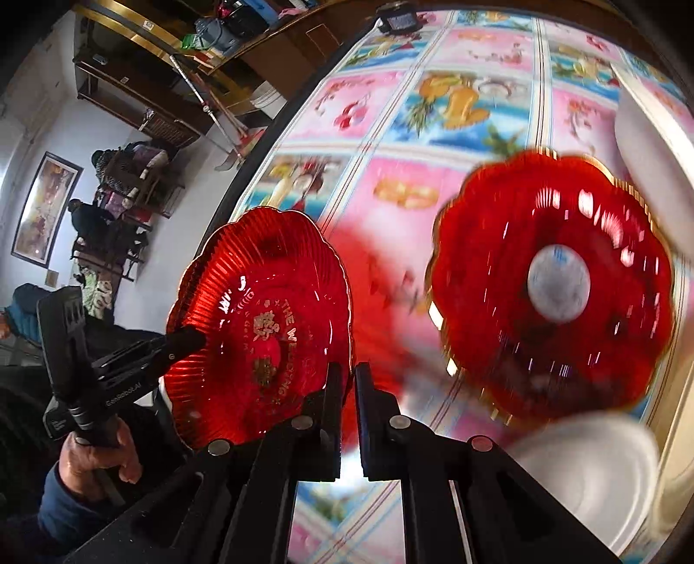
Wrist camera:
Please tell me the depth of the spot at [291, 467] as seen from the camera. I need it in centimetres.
6.3 cm.

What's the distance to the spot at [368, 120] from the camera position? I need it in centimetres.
22.4 cm.

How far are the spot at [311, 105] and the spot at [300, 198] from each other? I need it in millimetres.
165 mm.

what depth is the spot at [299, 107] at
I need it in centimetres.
29.6 cm.

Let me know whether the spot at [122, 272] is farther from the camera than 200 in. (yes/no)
No.

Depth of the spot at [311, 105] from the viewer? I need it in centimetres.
28.3 cm.

